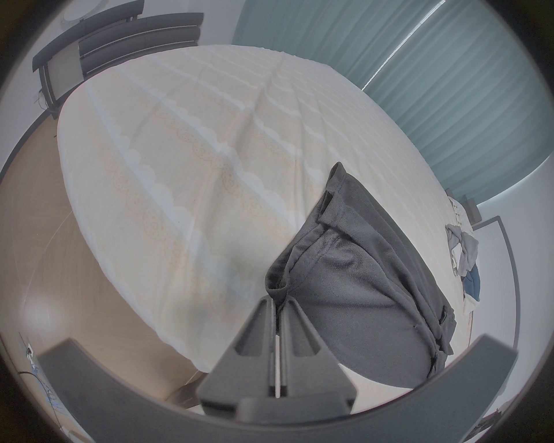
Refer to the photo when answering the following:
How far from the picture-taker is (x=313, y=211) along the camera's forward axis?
0.149 meters

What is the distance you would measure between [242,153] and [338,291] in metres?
0.164

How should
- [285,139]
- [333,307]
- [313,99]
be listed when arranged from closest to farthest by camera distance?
[333,307] < [285,139] < [313,99]

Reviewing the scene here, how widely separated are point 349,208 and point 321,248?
0.067 m

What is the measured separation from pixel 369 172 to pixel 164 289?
32.5 centimetres

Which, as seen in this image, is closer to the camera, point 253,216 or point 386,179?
point 253,216

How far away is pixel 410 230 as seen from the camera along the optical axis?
0.783 ft

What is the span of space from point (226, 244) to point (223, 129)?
0.428 feet

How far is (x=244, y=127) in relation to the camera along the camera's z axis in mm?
158

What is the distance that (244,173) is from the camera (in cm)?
13.8

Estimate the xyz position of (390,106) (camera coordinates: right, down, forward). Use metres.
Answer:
(1.017, -1.027, 0.908)

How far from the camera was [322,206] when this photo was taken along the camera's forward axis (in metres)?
0.150

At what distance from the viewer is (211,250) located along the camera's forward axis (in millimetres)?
103

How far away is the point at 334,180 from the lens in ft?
0.579

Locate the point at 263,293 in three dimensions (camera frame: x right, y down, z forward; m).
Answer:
(-0.010, 0.054, 0.107)

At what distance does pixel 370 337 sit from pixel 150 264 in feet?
0.715

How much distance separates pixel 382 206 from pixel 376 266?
13.0 cm

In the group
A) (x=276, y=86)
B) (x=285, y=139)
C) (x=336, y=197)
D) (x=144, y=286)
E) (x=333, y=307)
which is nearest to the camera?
(x=144, y=286)

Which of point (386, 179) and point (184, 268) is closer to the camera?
point (184, 268)

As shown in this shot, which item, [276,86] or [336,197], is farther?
[276,86]

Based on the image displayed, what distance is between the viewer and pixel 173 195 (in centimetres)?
10.6

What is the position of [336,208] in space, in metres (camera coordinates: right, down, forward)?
(0.064, -0.014, 0.152)

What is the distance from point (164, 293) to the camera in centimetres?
8.4
